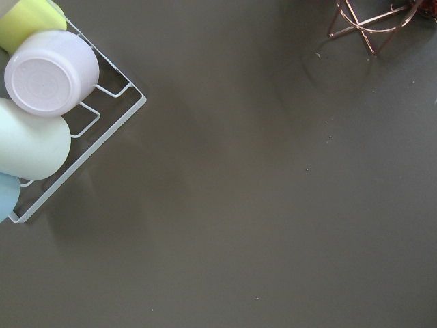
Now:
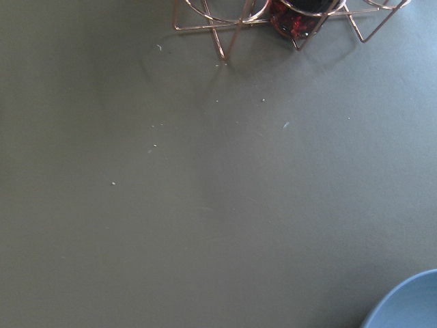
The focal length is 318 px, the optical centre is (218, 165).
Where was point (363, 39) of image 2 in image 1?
out of view
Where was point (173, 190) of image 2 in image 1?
[351, 169]
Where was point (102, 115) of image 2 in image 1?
[288, 119]
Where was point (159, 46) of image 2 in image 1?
[317, 54]
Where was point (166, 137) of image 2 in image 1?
[337, 128]
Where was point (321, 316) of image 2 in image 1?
out of view
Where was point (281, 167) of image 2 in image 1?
[436, 137]
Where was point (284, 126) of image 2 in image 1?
[435, 101]
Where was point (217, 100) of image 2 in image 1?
[373, 90]
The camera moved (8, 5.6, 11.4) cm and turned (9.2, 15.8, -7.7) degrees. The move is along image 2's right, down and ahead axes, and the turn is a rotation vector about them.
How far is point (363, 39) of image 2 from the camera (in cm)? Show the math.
In image 1: out of view, so can't triangulate
Depth ~ 37.4 cm
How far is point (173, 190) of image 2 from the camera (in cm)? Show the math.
In image 1: (351, 169)
Lens distortion: small
Without the rotation = (351, 169) rotated by (-9.2, -15.8, 7.7) degrees = (253, 230)
Parallax in x = 253 - 173 = 80 px
Pixels from centre = 253 - 218 = 35 px
Depth = (focal length * move right - pixels from centre * move ahead) / parallax = (318 * 8 - 35 * 11.4) / 80 = (2544 - 399) / 80 = 2145 / 80 = 26.8 cm
